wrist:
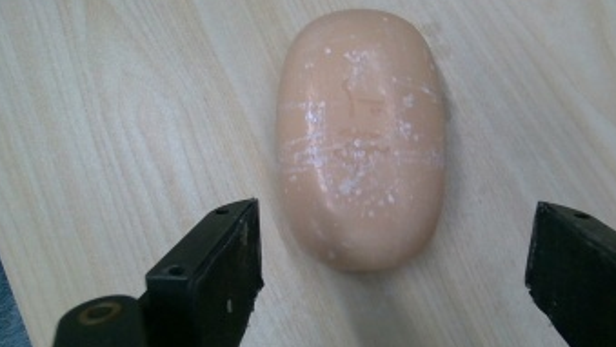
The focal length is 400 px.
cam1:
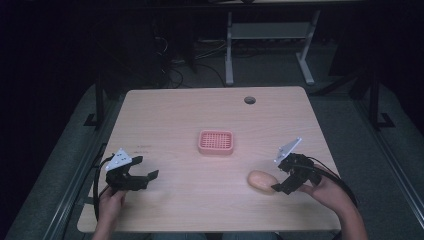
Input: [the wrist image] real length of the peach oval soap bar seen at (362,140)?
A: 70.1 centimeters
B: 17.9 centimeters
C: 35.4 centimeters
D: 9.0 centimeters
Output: D: 9.0 centimeters
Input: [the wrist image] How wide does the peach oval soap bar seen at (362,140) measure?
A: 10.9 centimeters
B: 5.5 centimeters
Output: B: 5.5 centimeters
